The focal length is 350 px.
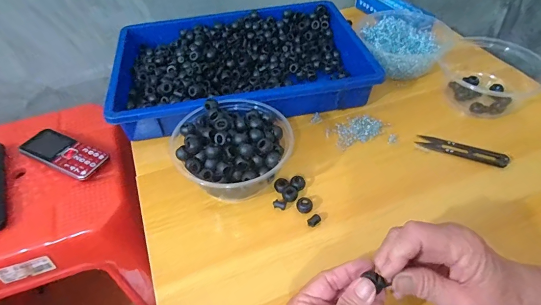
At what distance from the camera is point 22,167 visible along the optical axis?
482mm

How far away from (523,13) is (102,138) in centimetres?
99.2

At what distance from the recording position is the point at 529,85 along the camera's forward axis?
529 millimetres

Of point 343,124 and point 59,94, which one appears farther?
point 59,94

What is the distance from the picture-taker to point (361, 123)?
0.48m

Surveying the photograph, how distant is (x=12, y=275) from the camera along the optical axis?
0.42 m

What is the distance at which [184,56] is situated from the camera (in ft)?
1.73

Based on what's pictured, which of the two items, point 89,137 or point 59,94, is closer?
point 89,137

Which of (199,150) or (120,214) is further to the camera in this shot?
(120,214)

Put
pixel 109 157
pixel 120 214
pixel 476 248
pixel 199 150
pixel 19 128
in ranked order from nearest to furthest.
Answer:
1. pixel 476 248
2. pixel 199 150
3. pixel 120 214
4. pixel 109 157
5. pixel 19 128

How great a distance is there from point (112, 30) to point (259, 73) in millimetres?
269

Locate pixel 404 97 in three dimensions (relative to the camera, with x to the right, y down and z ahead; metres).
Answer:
(0.204, -0.084, 0.540)

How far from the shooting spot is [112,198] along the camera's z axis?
45.2 centimetres

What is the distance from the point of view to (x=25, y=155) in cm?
48.9

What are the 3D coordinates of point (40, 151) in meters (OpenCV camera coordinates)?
(-0.320, -0.001, 0.479)

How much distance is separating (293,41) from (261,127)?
25.7 cm

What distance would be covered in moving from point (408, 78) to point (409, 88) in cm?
1.7

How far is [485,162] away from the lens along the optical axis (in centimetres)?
43.2

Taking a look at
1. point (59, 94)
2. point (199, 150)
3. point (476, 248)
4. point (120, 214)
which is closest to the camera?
point (476, 248)

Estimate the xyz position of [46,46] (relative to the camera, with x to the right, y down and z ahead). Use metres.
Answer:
(-0.368, -0.173, 0.564)

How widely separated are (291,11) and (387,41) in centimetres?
17.1

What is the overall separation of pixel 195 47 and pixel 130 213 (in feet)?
0.87

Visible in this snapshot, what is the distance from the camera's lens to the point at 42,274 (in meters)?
0.43
